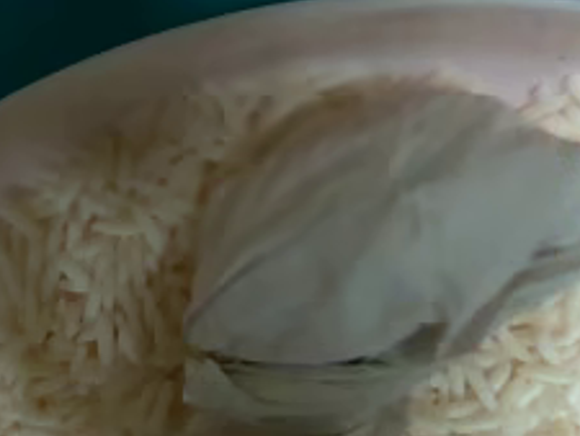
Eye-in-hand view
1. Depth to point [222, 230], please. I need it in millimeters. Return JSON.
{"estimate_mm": 93}
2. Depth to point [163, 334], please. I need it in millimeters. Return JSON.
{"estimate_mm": 102}
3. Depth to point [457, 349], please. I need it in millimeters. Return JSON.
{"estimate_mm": 95}
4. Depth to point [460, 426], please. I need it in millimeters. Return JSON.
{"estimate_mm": 106}
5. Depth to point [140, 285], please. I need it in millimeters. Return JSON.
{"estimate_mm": 101}
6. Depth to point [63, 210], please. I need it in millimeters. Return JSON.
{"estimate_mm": 100}
